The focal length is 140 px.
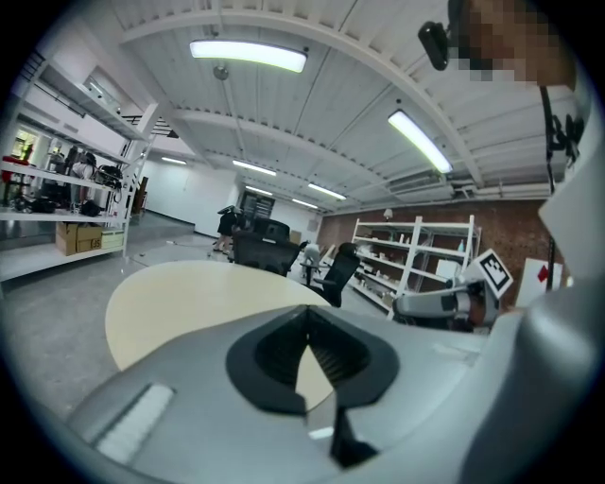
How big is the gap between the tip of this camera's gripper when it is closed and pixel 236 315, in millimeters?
491

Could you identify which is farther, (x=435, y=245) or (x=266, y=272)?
(x=435, y=245)

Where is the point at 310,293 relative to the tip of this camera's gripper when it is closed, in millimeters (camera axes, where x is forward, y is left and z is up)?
(756, -29, -305)

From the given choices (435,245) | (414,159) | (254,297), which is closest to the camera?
(254,297)

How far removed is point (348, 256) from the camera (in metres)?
1.595

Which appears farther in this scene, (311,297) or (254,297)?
(311,297)

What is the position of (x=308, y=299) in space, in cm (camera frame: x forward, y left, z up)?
(78.0, -2.3, -35.8)

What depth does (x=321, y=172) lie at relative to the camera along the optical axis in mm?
3645

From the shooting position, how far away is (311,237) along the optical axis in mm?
5344

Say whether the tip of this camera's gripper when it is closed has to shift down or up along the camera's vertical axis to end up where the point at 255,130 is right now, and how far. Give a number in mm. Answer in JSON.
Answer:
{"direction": "up", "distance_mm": 1999}

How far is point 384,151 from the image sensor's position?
211.0cm

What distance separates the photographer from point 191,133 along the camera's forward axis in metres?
2.516

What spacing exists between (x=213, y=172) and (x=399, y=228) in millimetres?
5496

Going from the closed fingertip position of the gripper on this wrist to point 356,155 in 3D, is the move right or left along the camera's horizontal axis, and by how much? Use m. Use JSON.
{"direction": "right", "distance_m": 1.022}

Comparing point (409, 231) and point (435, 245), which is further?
point (409, 231)

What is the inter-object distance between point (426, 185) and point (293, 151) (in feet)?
9.369

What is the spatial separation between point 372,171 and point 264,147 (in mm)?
2588

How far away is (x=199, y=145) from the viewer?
3101 mm

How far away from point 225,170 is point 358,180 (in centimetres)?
401.7

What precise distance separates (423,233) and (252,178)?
523.8 cm

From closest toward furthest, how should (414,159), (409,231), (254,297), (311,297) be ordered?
(254,297) < (311,297) < (414,159) < (409,231)

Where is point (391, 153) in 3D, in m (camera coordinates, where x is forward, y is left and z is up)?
(2.085, -1.544, 1.481)

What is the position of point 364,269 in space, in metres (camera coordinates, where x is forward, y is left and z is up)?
(3.475, -1.544, -0.851)

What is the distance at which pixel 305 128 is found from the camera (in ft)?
6.904

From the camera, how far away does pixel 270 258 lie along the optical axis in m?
1.053

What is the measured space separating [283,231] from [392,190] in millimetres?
3043

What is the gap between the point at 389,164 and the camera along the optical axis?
2393 millimetres
